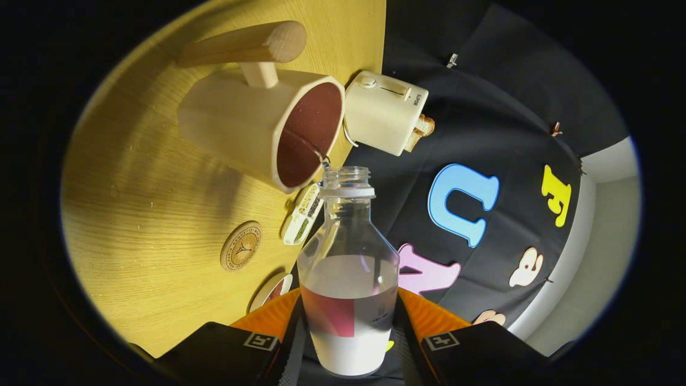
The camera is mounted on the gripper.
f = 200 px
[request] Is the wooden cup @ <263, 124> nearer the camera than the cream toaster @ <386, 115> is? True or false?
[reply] true
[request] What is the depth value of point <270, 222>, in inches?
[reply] Roughly 12.6 in from the viewpoint.
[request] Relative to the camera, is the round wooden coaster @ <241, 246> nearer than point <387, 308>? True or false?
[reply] false
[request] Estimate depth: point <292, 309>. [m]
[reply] That's 0.101 m.
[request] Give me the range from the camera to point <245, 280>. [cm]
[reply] I'd estimate 28.5 cm.
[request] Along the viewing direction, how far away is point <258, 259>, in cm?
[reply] It's 31.1 cm away.
